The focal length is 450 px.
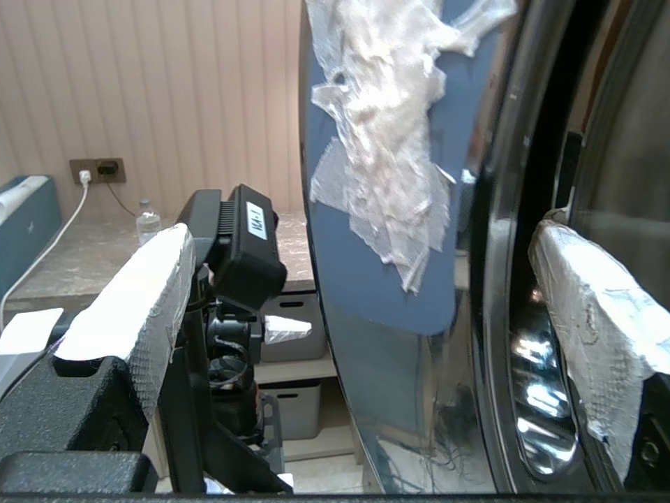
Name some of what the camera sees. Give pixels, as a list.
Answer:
- bottle (148, 219)

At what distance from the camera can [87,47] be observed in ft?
4.66

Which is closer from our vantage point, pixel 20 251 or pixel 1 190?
pixel 20 251

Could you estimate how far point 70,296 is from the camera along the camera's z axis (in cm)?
116.7

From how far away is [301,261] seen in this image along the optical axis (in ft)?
4.44

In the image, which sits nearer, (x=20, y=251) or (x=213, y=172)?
(x=20, y=251)

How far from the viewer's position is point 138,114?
60.74 inches

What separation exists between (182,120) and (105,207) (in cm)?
43.4

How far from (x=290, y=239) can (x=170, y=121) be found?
605 millimetres

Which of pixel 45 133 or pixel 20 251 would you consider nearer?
pixel 20 251

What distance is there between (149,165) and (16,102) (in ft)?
1.46

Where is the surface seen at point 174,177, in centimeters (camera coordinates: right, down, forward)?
(-59.7, -27.3, 166.9)

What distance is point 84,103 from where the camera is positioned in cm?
149.2

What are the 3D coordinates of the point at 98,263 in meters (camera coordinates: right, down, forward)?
(-0.704, 0.034, 1.334)

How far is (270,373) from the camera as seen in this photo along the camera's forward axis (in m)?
1.58

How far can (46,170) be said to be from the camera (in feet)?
5.12

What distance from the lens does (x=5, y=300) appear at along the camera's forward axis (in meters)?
1.17

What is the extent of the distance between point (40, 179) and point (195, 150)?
52.3 centimetres
